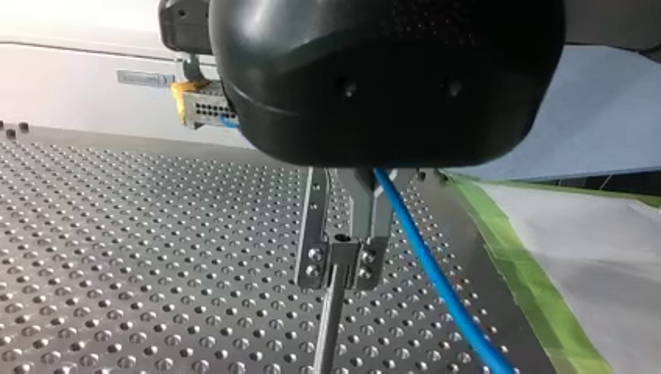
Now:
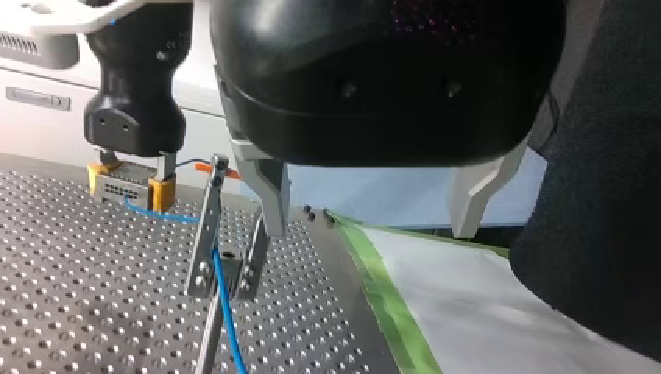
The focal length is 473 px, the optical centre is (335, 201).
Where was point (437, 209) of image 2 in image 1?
[567, 156]
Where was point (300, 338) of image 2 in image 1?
[423, 316]
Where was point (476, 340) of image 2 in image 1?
[635, 311]
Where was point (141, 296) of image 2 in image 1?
[252, 273]
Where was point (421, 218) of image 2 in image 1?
[548, 168]
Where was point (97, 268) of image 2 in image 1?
[207, 245]
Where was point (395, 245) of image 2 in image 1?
[520, 201]
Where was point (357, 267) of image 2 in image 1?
[480, 230]
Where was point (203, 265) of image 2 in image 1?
[313, 252]
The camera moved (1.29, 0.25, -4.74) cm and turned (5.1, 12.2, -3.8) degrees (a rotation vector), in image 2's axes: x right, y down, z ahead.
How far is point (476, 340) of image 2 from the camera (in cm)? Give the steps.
In image 1: (635, 311)
Lens distortion: small
With the camera's turn undone = (635, 311) rotated by (-5.1, -12.2, 3.8) degrees = (506, 358)
Parallax in x = 506 − 476 = 30 px
Pixels from centre = 506 − 335 = 171 px
Depth = (focal length × move right − pixels from centre × move ahead) ÷ parallax = (473 × 1.29 − 171 × (-4.74)) ÷ 30 = (610.17 − (-810.54)) ÷ 30 = 1420.71 ÷ 30 = 47.4 cm
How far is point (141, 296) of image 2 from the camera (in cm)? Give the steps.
In image 1: (252, 273)
Lens distortion: small
With the camera's turn undone = (252, 273) rotated by (-5.1, -12.2, 3.8) degrees = (133, 313)
Parallax in y = 313 − 296 = 17 px
Pixels from centre = 313 − 201 = 112 px
Depth = (focal length × move down − pixels from centre × move ahead) ÷ parallax = (473 × 0.25 − 112 × (-4.74)) ÷ 17 = (118.25 − (-530.88)) ÷ 17 = 649.13 ÷ 17 = 38.2 cm
